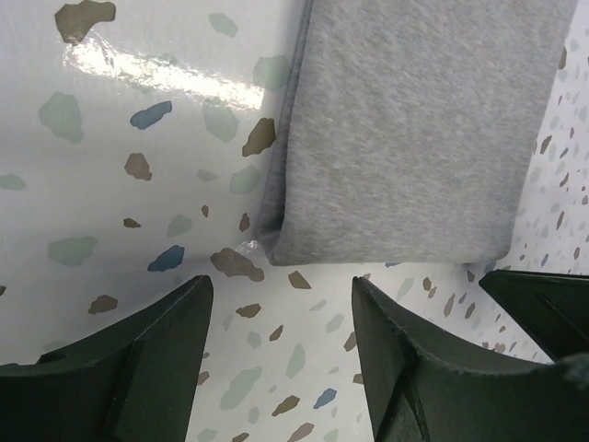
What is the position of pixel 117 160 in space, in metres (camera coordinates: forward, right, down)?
(0.128, -0.066, -0.023)

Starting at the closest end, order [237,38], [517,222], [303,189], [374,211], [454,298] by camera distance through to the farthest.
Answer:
[237,38], [303,189], [374,211], [454,298], [517,222]

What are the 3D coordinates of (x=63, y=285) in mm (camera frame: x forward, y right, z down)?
(129, -86, 22)

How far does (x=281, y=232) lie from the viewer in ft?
0.55

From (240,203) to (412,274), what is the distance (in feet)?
0.48

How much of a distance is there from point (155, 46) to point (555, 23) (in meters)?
0.28

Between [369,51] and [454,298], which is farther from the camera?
[454,298]

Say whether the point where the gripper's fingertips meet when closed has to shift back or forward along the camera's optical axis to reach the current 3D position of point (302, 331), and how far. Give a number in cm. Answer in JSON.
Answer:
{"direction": "forward", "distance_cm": 5.6}

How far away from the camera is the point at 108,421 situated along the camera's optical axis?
67mm

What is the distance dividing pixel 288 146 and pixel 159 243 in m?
0.07

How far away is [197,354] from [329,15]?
0.15 metres

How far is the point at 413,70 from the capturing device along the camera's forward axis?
18.8 cm

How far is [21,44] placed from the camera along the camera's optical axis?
4.16 inches

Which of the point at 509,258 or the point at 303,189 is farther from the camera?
the point at 509,258

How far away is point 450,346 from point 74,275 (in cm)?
12.7

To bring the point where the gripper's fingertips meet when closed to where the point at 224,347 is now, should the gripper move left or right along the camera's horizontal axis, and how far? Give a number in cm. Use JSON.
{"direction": "left", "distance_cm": 3.0}

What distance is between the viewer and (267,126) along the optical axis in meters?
0.16

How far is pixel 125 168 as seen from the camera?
130 millimetres

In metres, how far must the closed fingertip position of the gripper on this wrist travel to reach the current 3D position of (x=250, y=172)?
0.05

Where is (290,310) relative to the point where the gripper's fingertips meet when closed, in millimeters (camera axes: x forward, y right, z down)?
(47, 3, 23)

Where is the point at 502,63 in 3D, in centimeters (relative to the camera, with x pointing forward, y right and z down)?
(23.2, 13.2, -10.5)

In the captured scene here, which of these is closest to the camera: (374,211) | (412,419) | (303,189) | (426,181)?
(412,419)

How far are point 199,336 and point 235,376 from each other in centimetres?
7.0

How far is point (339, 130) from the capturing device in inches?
6.73

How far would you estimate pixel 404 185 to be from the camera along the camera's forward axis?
0.672 feet

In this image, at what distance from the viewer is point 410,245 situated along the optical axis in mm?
221

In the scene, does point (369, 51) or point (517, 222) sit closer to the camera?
point (369, 51)
